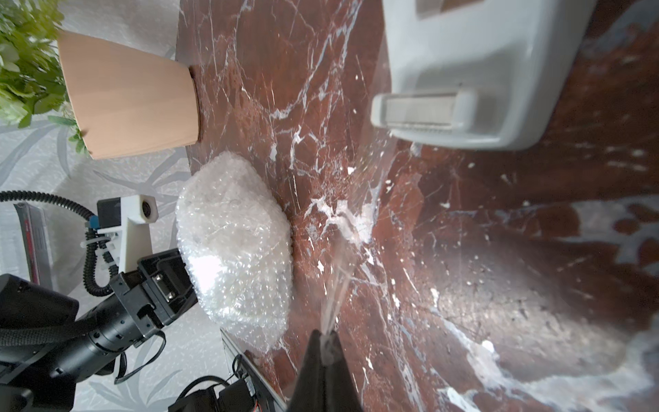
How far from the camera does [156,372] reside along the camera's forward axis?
2.154 feet

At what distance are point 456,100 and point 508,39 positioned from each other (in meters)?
0.023

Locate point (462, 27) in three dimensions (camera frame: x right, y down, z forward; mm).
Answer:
(44, -52, 72)

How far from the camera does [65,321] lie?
0.222 metres

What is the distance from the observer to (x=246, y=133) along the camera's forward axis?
0.305 m

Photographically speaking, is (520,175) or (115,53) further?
(115,53)

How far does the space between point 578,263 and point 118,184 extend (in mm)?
872

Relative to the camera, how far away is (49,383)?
22.7 cm

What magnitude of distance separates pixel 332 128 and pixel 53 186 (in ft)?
2.589

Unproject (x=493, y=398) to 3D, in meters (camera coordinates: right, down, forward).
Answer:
(0.085, 0.088, 0.114)

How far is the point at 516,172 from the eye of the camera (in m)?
0.093

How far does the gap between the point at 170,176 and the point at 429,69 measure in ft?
2.665

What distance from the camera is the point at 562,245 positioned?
8.6cm

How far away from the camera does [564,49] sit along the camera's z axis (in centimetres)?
6.9

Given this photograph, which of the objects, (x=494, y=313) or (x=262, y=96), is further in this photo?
(x=262, y=96)

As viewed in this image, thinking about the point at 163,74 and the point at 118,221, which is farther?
the point at 163,74

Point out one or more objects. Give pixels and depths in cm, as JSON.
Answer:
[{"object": "grey tape dispenser", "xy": [481, 71], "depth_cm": 7.4}]

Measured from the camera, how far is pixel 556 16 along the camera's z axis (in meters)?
0.060
